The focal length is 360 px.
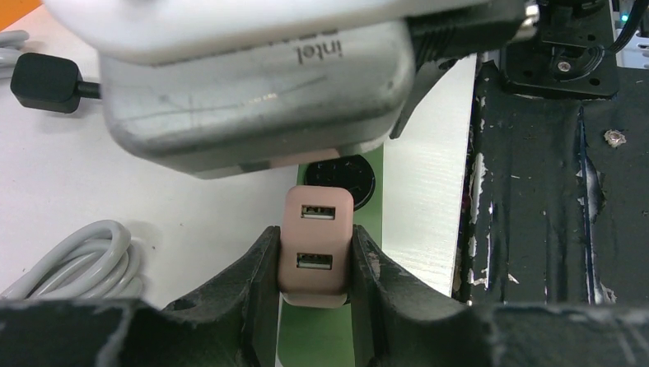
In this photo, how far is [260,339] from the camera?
75 millimetres

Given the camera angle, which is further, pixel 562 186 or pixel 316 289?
pixel 562 186

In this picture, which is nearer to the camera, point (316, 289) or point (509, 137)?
point (316, 289)

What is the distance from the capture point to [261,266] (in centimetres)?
9.8

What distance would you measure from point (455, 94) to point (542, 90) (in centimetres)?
5.4

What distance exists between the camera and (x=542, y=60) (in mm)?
242

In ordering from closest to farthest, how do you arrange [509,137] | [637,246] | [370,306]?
[370,306] < [637,246] < [509,137]

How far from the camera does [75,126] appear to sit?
10.15 inches

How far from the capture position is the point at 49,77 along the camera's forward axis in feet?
0.77

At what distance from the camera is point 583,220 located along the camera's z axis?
0.20m

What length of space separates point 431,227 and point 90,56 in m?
0.30

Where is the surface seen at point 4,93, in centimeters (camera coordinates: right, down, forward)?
(-25.4, -7.2, 27.8)

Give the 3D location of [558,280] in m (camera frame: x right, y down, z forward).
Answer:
(0.122, 0.051, 0.185)

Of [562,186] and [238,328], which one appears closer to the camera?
[238,328]

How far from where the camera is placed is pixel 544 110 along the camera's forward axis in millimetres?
232

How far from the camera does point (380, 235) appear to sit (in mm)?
177

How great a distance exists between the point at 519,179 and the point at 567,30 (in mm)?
122

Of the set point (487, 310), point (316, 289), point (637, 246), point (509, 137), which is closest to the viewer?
point (487, 310)

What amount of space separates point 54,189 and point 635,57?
15.92 inches

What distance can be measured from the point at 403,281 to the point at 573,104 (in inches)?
8.47

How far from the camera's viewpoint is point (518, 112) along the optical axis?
23.4 cm

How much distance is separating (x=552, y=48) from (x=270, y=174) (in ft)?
0.69

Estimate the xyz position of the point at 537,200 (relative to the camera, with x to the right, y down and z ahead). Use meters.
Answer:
(0.123, 0.010, 0.205)
